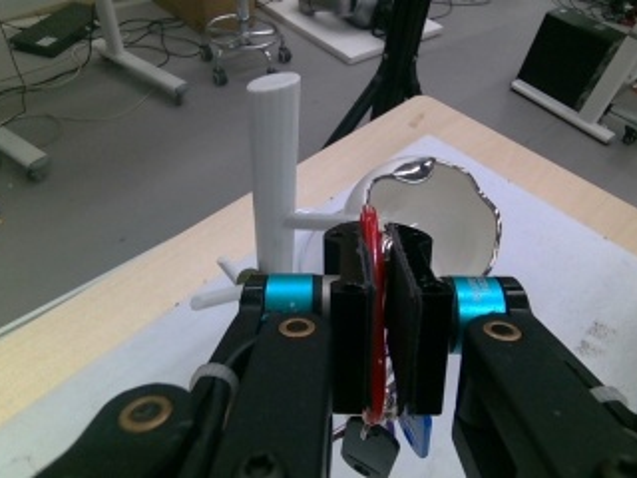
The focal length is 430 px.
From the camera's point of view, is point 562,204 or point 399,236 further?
point 562,204

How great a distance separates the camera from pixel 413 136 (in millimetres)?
613

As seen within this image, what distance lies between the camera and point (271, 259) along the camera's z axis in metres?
0.22

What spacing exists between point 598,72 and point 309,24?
131.0cm

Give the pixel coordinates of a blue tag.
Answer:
[415, 437]

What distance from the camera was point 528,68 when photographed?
6.204ft

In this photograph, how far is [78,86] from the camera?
5.462 feet

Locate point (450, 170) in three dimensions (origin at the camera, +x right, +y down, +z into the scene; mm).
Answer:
(117, -61, 376)

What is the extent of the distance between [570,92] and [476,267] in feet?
6.04

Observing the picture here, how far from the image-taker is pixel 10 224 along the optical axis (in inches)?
47.51

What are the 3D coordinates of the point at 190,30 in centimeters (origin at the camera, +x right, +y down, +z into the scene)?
(-60.6, -98.7, 204.7)

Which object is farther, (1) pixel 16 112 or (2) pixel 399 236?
(1) pixel 16 112

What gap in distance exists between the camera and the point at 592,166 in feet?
5.43

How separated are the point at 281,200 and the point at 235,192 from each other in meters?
1.22

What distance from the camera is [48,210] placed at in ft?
4.12

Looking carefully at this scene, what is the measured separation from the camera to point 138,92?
1.67 m

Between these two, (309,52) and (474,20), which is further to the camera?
(474,20)

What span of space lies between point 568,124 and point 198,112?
1.55m

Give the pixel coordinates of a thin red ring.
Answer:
(377, 307)
